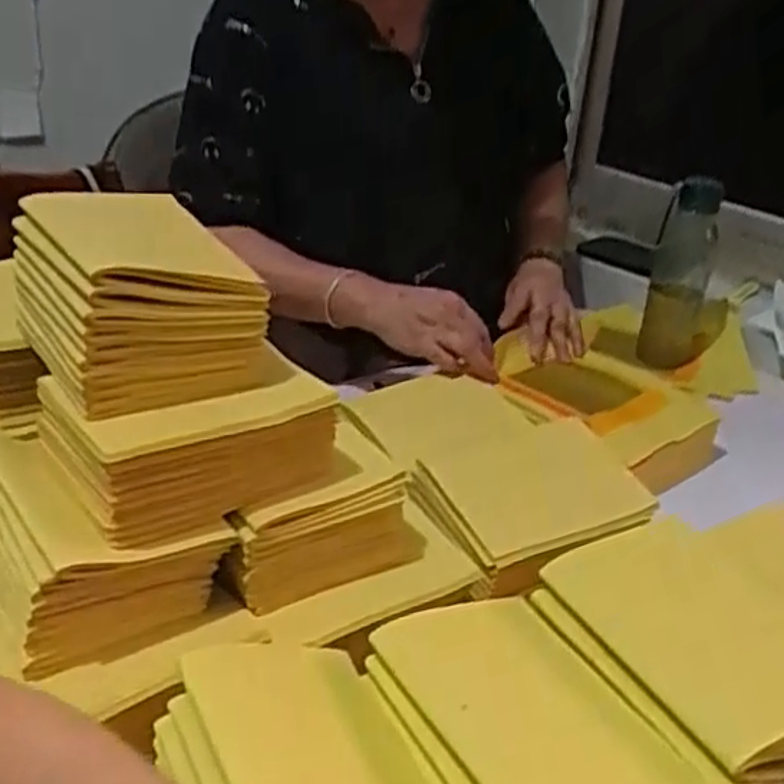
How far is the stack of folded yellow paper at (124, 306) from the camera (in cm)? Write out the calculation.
Opposite edges: (19, 306), (268, 306)
Physical size ≈ 16.5 cm
Size in pixels = 268 - 19 = 249 px
Focal length ≈ 870 px
Distance = focal length * physical size / size in pixels = 870 * 16.5 / 249 = 57.7 cm
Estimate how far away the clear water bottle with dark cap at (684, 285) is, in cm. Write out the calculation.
Opposite edges: (699, 176), (662, 370)
Physical size ≈ 24.5 cm
Size in pixels = sqrt((699 - 662)^2 + (370 - 176)^2) = 197 px
Distance = focal length * physical size / size in pixels = 870 * 24.5 / 197 = 108.2 cm
